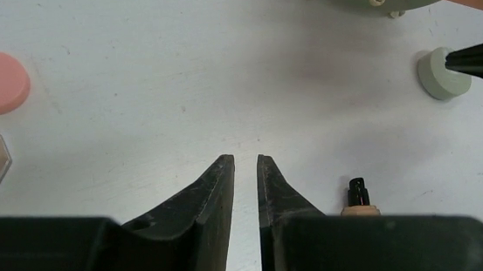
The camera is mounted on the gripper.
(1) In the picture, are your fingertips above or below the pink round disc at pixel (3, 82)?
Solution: below
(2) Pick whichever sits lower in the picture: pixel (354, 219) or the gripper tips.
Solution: pixel (354, 219)
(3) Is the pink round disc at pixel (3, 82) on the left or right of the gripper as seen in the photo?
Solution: left
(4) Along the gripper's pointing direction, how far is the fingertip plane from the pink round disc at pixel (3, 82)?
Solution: 137 mm
